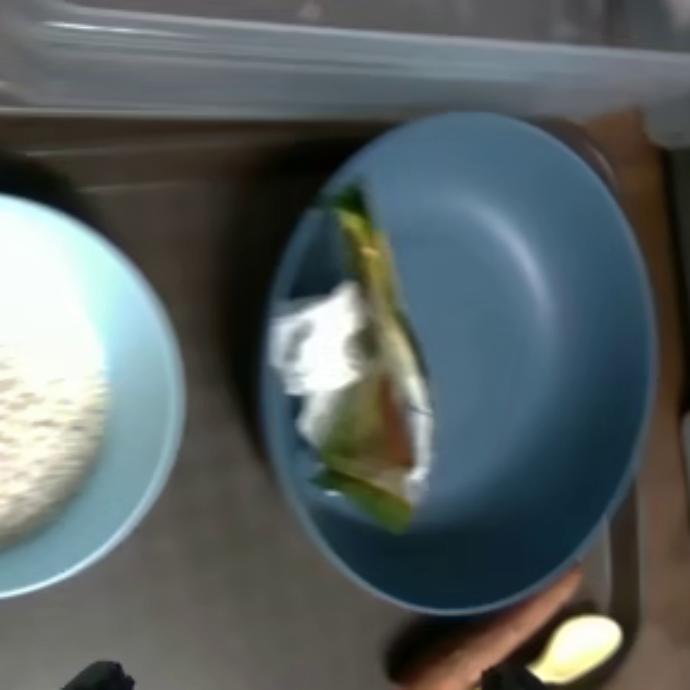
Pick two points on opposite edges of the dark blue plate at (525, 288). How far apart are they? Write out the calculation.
Real span: about 20.0 cm
Opposite edges: (386, 597), (548, 136)
Span in pixels = sqrt((548 - 386)^2 + (597 - 136)^2) = 489 px
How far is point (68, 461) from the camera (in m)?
0.273
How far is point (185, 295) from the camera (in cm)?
30.1
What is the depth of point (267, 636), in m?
0.335
